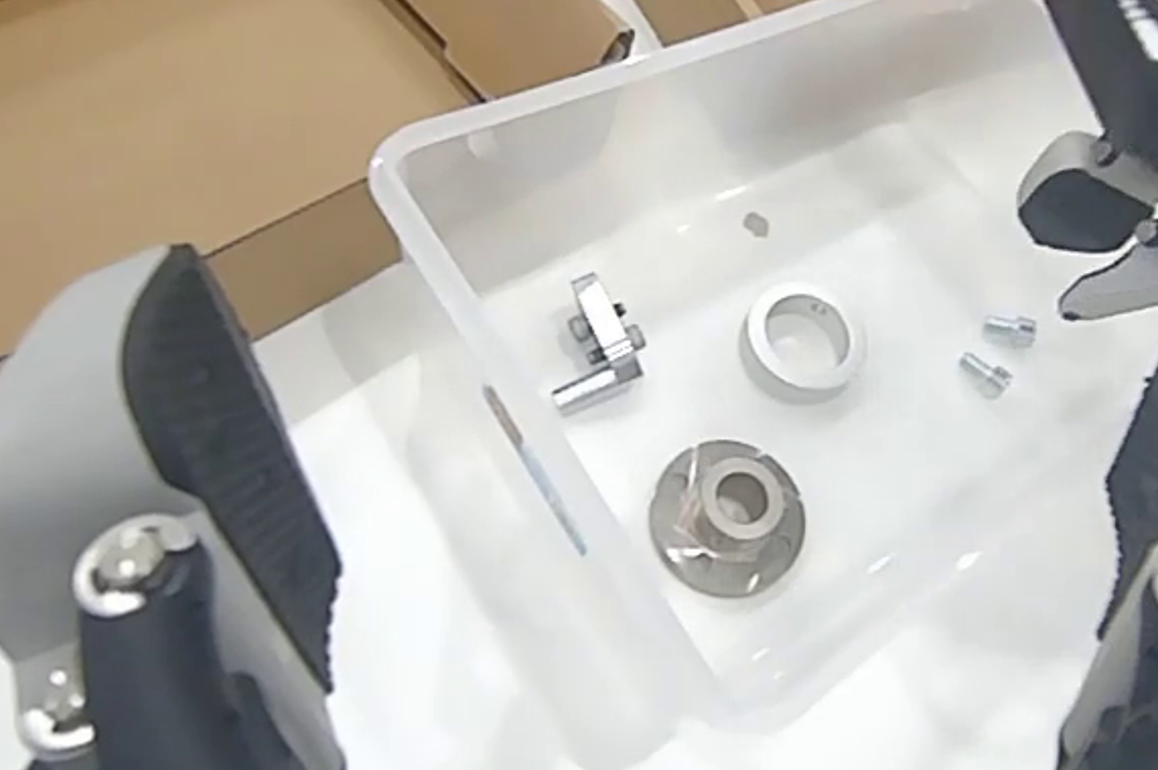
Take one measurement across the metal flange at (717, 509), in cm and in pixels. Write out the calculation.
Physical size ≈ 5.8 cm
Opposite edges: (673, 460), (782, 580)
Size in pixels = sqrt((782 - 673)^2 + (580 - 460)^2) = 162 px
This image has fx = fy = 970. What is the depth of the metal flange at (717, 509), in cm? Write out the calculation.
Distance from the camera = focal length * physical size / size in pixels = 970 * 5.8 / 162 = 34.7 cm
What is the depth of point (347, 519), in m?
0.329
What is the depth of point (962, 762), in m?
0.329
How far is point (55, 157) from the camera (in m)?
0.381
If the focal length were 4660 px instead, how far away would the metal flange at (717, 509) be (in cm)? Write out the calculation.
Distance from the camera = focal length * physical size / size in pixels = 4660 * 5.8 / 162 = 166.8 cm
